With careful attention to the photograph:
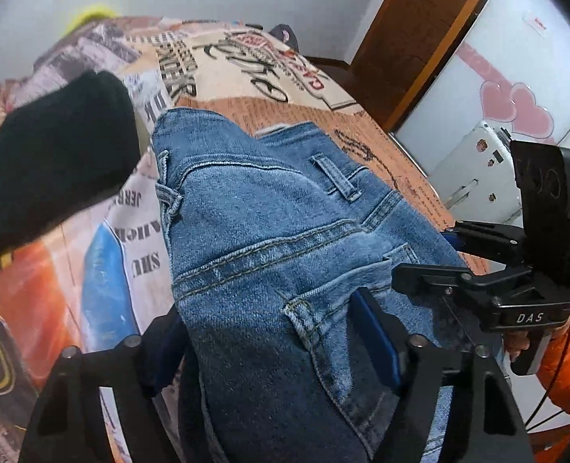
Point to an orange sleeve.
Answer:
(564, 369)

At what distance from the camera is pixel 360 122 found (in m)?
0.428

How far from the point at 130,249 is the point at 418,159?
148.1cm

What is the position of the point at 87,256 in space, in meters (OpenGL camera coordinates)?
(-0.158, -0.021, -0.148)

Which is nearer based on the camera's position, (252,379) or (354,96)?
(252,379)

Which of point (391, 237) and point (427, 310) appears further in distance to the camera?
point (391, 237)

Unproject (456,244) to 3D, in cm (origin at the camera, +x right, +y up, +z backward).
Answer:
(14.1, -1.1, -16.4)

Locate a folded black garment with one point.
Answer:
[52,158]

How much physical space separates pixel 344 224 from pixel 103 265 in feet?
0.569

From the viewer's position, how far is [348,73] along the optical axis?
6.245 ft

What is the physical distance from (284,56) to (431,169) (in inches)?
45.01

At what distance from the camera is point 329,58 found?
181.1 cm

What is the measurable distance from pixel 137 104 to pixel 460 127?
1350 mm

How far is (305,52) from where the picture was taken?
1.633m

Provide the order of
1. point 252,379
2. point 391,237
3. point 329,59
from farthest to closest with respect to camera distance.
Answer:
point 329,59, point 391,237, point 252,379

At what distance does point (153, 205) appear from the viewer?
0.192m

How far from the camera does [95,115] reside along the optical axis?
192mm

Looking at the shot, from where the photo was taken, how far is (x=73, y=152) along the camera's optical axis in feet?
0.561

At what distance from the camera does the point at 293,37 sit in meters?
1.274
